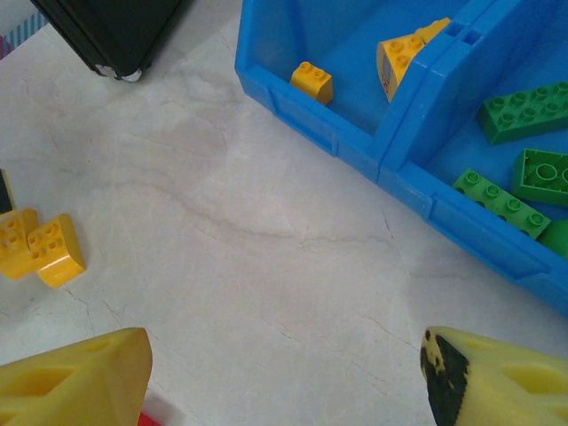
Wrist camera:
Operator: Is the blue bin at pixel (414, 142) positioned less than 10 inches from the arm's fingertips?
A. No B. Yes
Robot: B
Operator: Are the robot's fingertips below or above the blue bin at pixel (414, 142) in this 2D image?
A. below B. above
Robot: A
